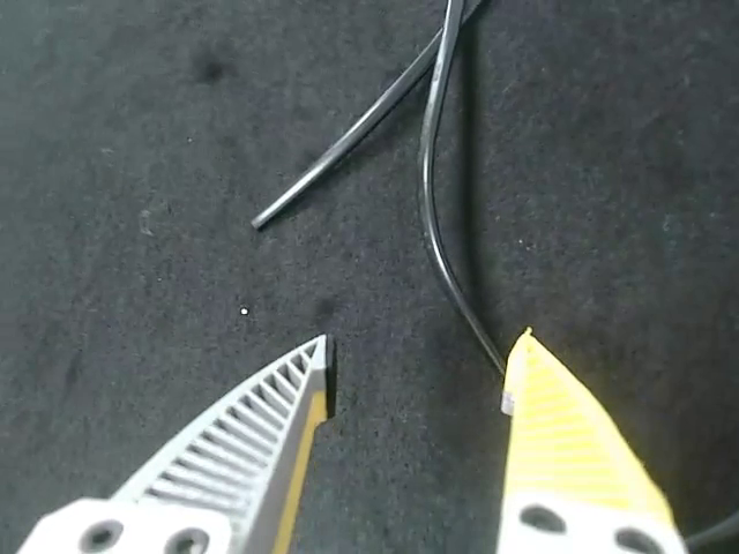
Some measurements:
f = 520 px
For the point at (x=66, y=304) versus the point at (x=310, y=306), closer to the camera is the point at (x=310, y=306).
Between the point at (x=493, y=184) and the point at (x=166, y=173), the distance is 12 cm.
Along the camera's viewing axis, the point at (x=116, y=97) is 22 cm out.
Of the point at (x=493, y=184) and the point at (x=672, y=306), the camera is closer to the point at (x=672, y=306).
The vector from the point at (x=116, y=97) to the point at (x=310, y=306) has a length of 13 cm.
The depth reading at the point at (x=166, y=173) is 20 cm.
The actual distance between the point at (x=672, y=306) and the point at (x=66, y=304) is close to 20 cm.
